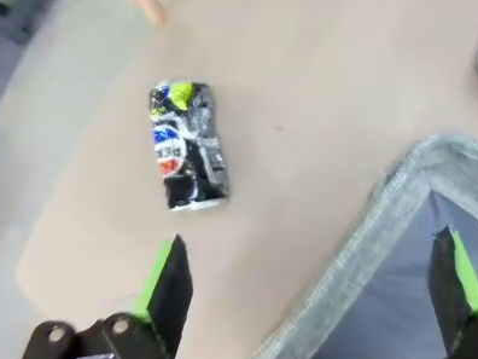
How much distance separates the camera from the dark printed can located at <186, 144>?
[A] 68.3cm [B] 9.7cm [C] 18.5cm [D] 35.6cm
D

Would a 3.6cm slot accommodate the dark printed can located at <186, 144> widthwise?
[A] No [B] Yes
A

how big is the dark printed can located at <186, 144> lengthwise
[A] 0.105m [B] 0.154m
A

